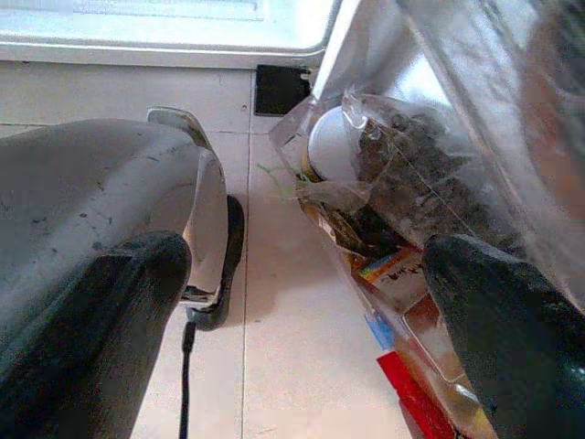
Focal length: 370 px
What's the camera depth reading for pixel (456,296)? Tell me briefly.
Pixel (456,296) is at a depth of 0.09 metres.

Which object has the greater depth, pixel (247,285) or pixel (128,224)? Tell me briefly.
Comparing pixel (247,285) with pixel (128,224), the object at greater depth is pixel (247,285).

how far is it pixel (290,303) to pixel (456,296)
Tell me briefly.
The distance from pixel (290,303) to pixel (456,296) is 0.50 metres.

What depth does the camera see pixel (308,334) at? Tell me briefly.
Measured from the camera, pixel (308,334) is 0.57 metres away.

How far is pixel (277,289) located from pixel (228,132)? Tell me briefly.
The distance from pixel (277,289) to pixel (228,132) is 0.25 metres.

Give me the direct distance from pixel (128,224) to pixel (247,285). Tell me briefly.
In the real scene, pixel (128,224) and pixel (247,285) are separated by 0.48 metres, point to point.

